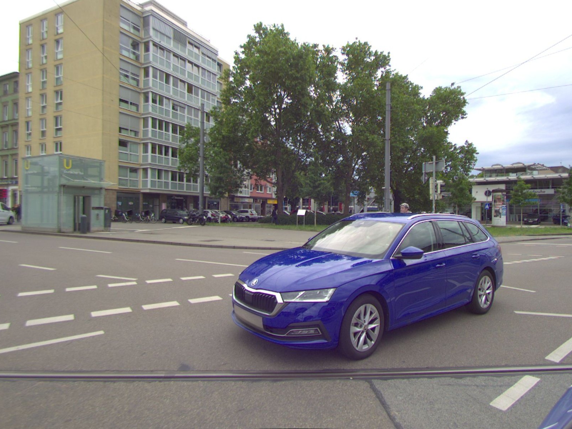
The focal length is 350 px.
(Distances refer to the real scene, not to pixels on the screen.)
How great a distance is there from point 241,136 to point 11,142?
95.5 ft

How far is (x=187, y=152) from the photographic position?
3418 centimetres

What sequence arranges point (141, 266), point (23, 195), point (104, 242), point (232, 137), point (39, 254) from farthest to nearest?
1. point (232, 137)
2. point (23, 195)
3. point (104, 242)
4. point (39, 254)
5. point (141, 266)

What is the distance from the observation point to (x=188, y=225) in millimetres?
27858

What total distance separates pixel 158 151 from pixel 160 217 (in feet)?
27.6

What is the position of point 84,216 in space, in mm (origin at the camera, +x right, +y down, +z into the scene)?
(-12089, 111, 21746)

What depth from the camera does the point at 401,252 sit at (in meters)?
4.21

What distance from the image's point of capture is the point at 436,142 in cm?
3872

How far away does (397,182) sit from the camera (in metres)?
46.8

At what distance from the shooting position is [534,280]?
7619mm

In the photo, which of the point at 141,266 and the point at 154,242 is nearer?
the point at 141,266

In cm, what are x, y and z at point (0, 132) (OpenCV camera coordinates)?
(-3561, -986, 4536)

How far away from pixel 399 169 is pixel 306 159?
13.0m

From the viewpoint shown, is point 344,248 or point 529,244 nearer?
point 344,248

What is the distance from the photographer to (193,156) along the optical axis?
35.3 meters

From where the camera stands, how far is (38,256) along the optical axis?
10593mm

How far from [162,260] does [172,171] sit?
119ft

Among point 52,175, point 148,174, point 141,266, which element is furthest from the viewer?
point 148,174

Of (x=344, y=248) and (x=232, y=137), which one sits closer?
(x=344, y=248)

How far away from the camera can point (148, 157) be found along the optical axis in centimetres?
3937

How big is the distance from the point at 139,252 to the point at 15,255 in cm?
334

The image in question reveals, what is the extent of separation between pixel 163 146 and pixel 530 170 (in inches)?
2452

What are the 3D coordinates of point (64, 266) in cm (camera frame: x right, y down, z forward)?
(-539, 122, 885)
